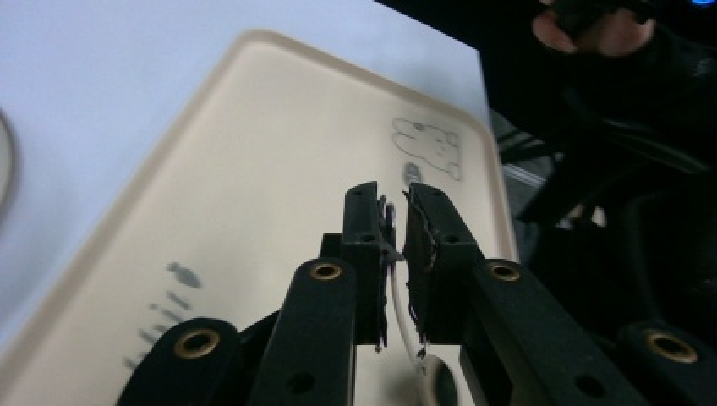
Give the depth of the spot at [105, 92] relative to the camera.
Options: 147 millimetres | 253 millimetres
253 millimetres
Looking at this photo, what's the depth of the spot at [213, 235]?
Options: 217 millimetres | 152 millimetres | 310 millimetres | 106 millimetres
217 millimetres
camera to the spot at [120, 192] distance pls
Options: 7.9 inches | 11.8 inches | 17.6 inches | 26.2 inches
7.9 inches
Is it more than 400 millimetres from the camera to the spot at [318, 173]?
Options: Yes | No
No
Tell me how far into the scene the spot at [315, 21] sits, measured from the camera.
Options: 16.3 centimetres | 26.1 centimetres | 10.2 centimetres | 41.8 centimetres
41.8 centimetres
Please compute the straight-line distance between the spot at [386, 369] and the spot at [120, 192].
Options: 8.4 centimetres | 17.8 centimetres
17.8 centimetres
